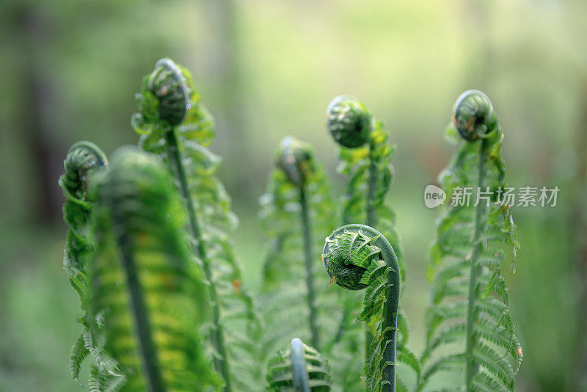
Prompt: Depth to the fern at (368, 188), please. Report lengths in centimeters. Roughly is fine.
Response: 77 cm.

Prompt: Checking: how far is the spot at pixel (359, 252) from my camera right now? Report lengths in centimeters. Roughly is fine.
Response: 61 cm.

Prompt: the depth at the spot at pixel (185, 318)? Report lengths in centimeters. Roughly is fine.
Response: 51 cm.

